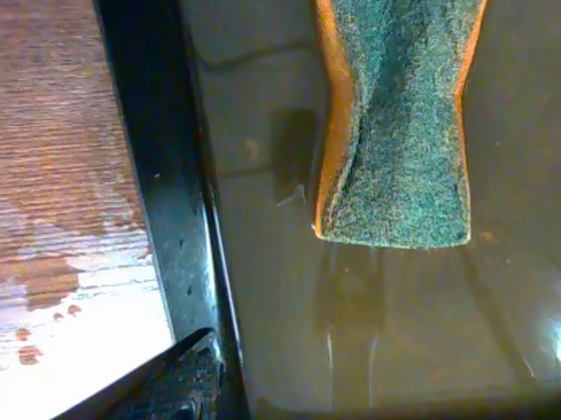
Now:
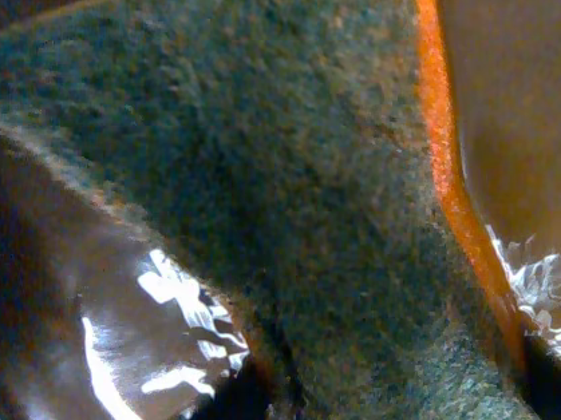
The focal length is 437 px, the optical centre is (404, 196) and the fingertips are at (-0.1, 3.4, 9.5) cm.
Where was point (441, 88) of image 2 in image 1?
[475, 39]
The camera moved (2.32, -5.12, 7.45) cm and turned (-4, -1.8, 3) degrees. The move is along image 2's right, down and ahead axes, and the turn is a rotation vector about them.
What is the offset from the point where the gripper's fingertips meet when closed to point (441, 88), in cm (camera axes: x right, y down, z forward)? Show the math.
In image 1: (475, 39)
Lens distortion: small
With the camera's turn undone = (475, 39) rotated by (4, 1.8, -3) degrees = (482, -1)
Parallax in y = -1 − 88 = -89 px
Pixels from centre = -1 − 196 = -197 px
Depth = (focal length × move down − pixels from centre × move ahead) / parallax = (437 × (-5.12) − (-197) × 7.45) / (-89) = (-2237.44 − (-1467.65)) / (-89) = -769.79 / (-89) = 8.6 cm
Right of the camera = (x − centre x) × depth / focal length = (441 − 404) × 8.6 / 437 = 0.7 cm
Down from the camera = (y − centre y) × depth / focal length = (88 − 196) × 8.6 / 437 = -2.1 cm
From the fingertips = (right, down, depth) − fingertips = (0.7, -2.1, 8.6) − (-0.1, 3.4, 9.5) = (0.8, -5.5, -0.9) cm
Between the fingers? no
